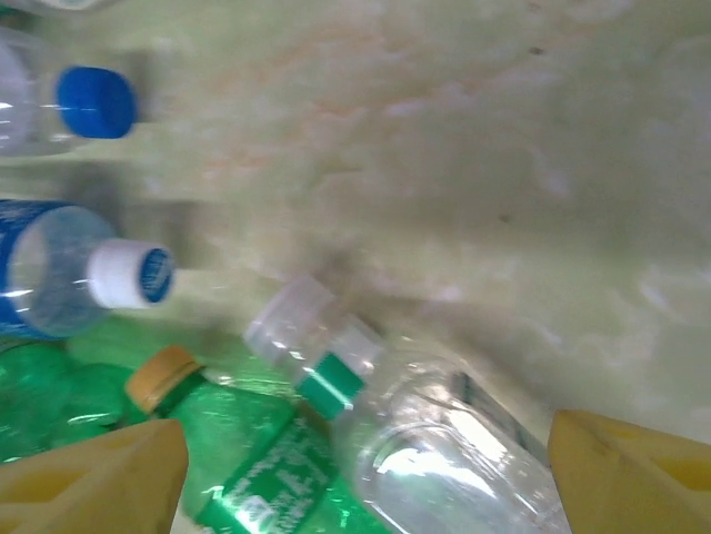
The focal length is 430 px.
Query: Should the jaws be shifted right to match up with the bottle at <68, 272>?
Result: no
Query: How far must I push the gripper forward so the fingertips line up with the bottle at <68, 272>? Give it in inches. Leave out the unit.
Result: 3.9
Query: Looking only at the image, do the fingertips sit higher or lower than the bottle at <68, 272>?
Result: lower
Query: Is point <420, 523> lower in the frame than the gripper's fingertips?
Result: yes
